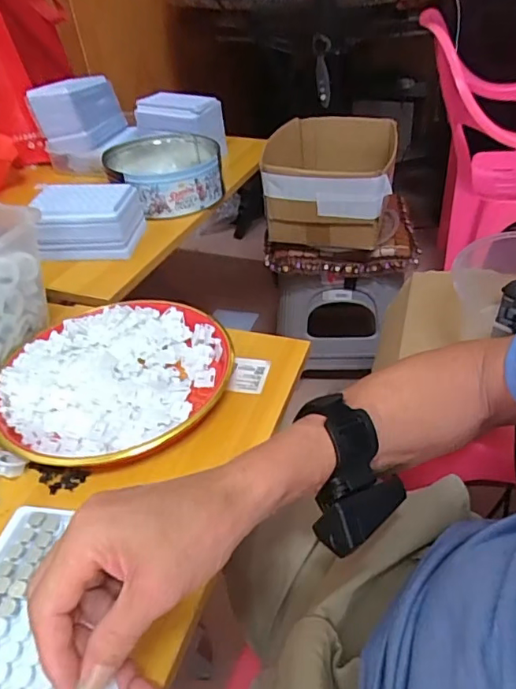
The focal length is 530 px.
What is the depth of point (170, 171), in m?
0.839
